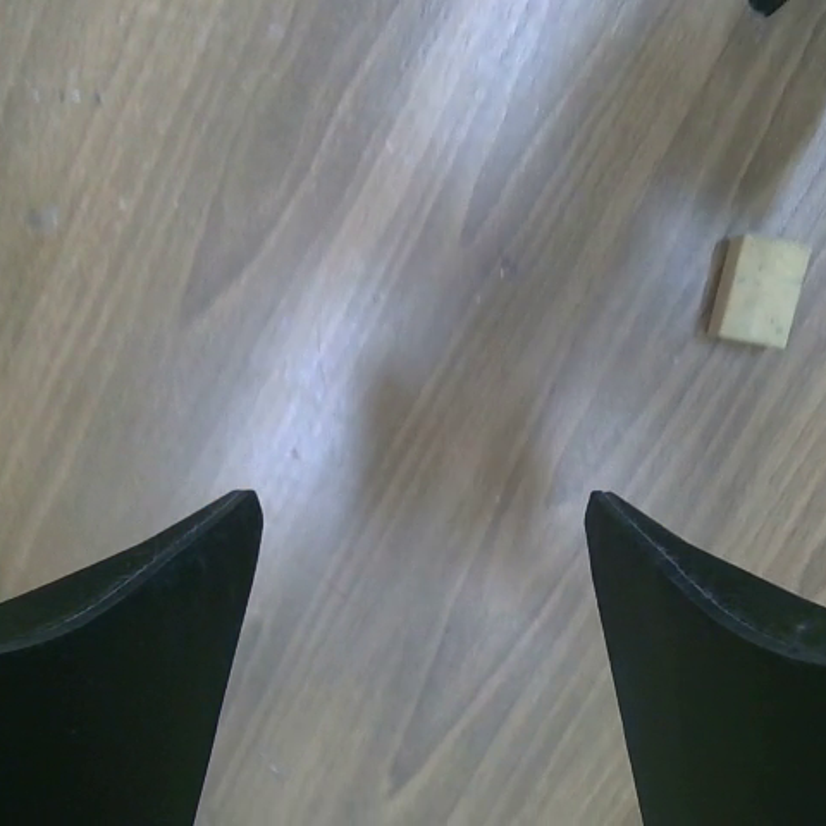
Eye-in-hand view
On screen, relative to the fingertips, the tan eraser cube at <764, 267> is higher.
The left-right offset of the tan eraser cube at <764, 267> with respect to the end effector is 10 cm right.
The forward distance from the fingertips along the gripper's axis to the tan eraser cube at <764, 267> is 9 cm.
